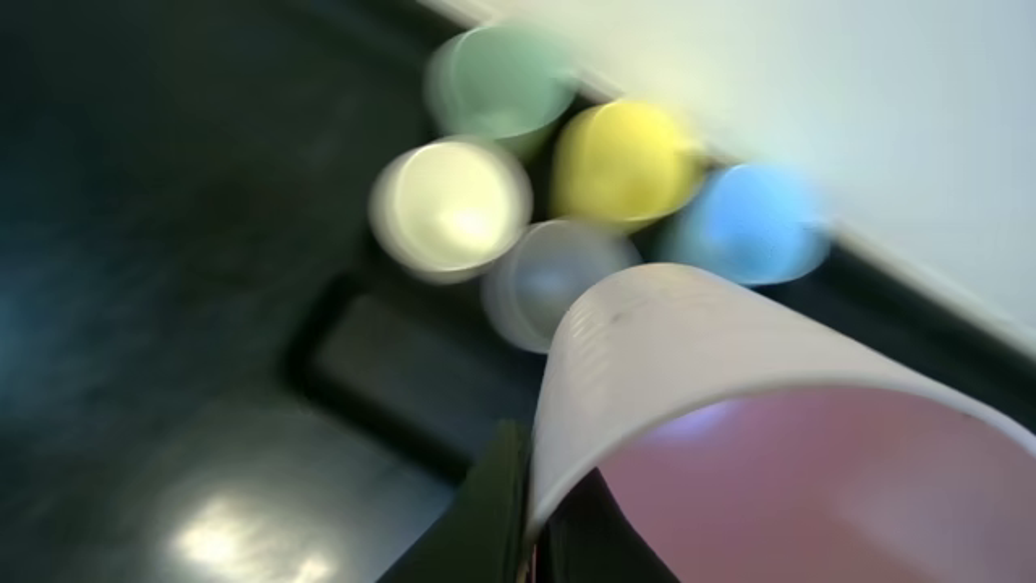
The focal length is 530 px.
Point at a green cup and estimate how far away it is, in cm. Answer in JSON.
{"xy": [492, 80], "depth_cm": 32.0}
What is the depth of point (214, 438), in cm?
32.7
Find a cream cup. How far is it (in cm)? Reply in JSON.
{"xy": [450, 204], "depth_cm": 29.9}
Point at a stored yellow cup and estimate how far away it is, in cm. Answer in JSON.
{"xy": [624, 159], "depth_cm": 31.5}
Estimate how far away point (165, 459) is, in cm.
32.1
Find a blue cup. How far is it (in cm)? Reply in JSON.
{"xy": [748, 219], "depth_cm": 31.9}
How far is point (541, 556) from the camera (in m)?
0.063
